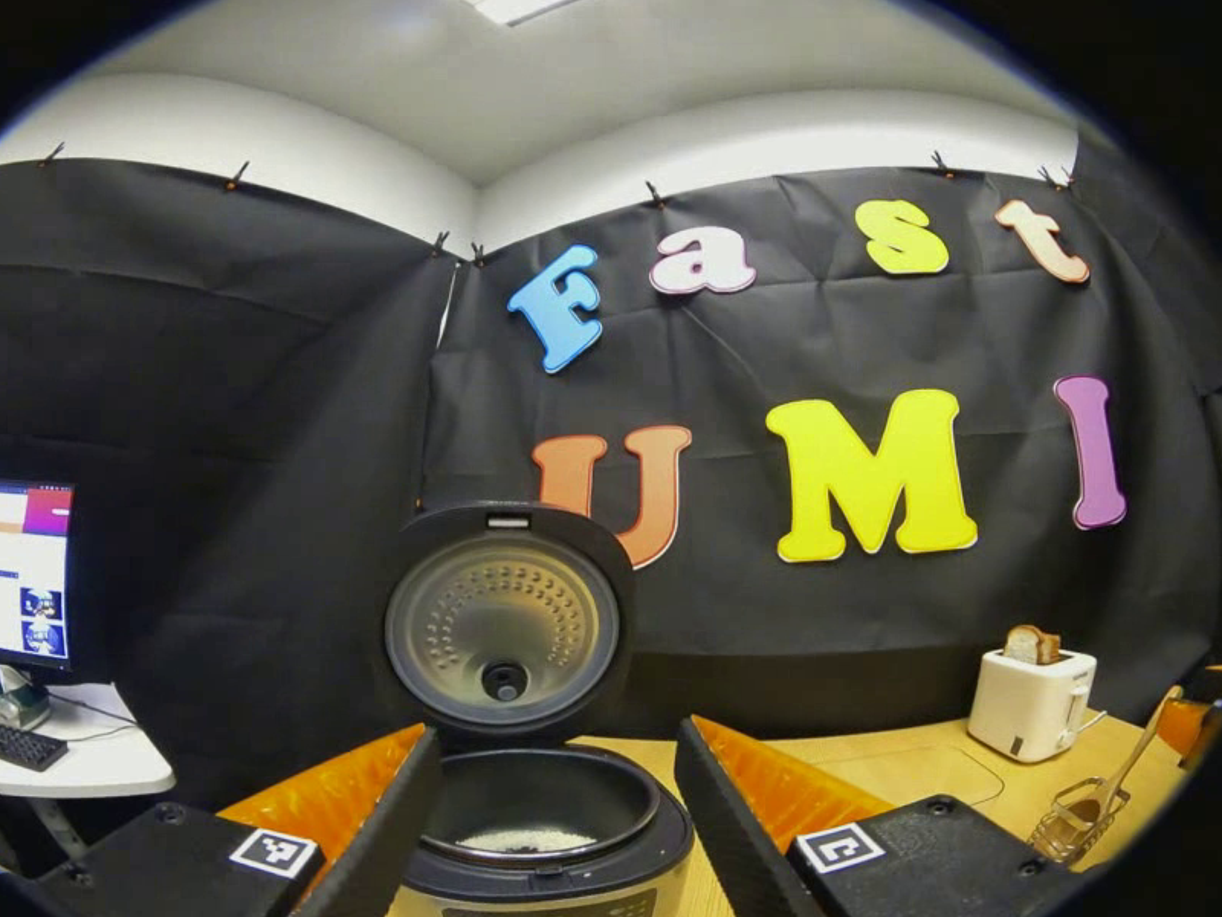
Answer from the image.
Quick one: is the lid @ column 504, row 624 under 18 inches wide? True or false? true
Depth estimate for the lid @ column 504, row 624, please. ~14.5 inches
